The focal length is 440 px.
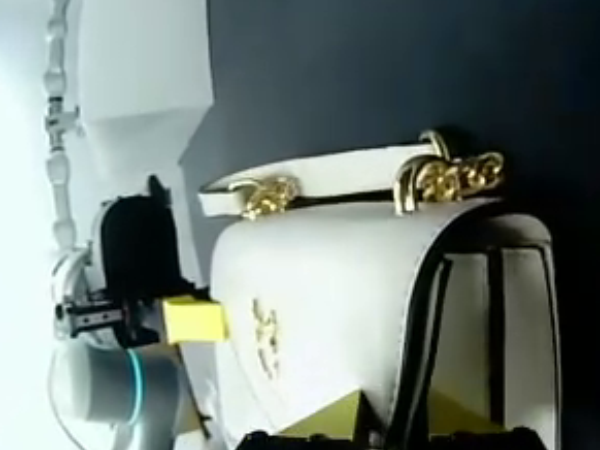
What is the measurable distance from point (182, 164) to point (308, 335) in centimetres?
59.6

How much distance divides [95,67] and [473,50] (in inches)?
15.53

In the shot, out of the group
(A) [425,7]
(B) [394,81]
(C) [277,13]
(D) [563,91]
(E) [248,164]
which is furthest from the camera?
(E) [248,164]

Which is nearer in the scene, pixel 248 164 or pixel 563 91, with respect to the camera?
pixel 563 91

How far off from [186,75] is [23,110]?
194.4 cm

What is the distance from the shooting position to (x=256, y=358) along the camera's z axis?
200mm

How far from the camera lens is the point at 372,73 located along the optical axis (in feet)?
0.571

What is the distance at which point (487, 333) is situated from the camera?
0.361ft

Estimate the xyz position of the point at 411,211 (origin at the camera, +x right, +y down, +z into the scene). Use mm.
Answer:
(31, -4, 121)

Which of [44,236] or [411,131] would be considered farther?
[44,236]

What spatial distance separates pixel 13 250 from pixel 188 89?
1973 millimetres

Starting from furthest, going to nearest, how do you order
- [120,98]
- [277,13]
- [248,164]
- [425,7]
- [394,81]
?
[120,98]
[248,164]
[277,13]
[394,81]
[425,7]

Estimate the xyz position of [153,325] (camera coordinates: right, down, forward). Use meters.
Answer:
(-0.110, 0.072, 0.305)

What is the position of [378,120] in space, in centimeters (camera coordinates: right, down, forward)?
(3.2, -4.3, 17.6)

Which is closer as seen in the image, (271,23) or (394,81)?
(394,81)

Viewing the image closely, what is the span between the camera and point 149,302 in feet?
1.025

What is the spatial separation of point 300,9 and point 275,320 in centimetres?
17.1

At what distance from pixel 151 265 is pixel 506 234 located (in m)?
0.287

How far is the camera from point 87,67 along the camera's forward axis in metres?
0.389

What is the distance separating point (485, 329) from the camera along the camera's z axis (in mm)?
110

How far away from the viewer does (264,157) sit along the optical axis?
0.313 m

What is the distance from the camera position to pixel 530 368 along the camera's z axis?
0.104 metres

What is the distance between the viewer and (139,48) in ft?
1.346
